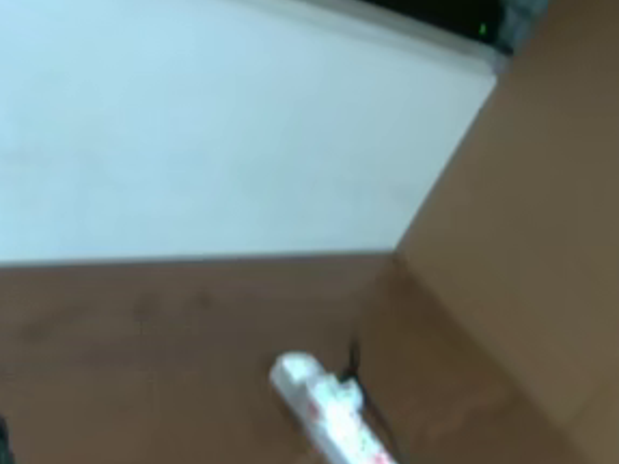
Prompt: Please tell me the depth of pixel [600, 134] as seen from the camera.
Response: 970 millimetres.

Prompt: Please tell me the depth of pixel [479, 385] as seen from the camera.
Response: 1028 millimetres.

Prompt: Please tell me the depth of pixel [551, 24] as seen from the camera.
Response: 1012 millimetres.

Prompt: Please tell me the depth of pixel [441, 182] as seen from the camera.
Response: 1173 millimetres.

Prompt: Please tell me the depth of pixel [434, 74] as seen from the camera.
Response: 991 millimetres.

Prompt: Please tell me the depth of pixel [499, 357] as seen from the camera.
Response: 1105 millimetres.

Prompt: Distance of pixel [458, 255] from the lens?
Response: 1155 millimetres.

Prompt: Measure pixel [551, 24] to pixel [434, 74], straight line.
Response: 196 millimetres.

